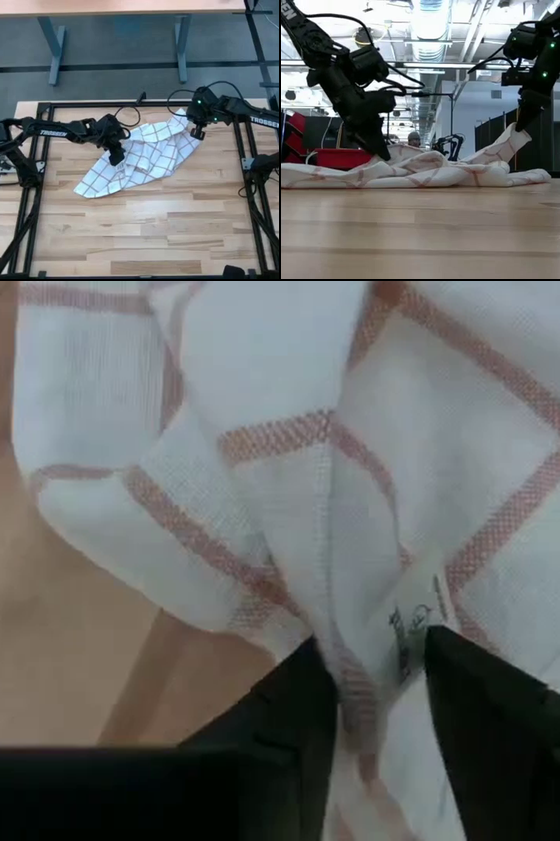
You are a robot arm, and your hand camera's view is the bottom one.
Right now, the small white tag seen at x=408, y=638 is 0.6 cm from the gripper tips.
